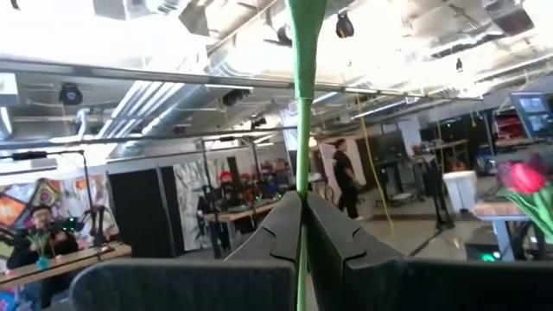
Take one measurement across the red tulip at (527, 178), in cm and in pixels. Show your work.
Actual size: about 3.8 cm
Edge pixels: (524, 192), (530, 168)
Apparent size = sqrt((530 - 524)^2 + (192 - 168)^2) = 25 px
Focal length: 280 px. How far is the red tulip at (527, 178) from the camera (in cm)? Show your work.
Depth = focal length * actual size / apparent size = 280 * 3.8 / 25 = 42.6 cm
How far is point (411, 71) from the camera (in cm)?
529.3
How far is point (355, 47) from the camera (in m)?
4.54
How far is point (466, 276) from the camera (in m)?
0.04
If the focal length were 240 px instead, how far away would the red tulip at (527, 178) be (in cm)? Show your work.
Depth = focal length * actual size / apparent size = 240 * 3.8 / 25 = 36.5 cm
